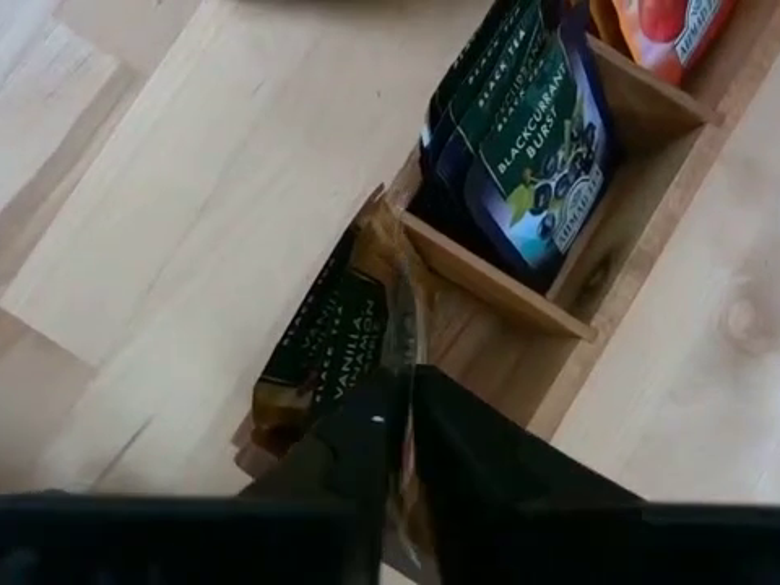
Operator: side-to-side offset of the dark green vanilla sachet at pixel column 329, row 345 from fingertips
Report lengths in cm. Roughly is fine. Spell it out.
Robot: Left: one centimetre.
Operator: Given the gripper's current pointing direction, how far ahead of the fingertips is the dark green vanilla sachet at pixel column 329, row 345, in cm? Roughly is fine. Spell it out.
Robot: Two centimetres.
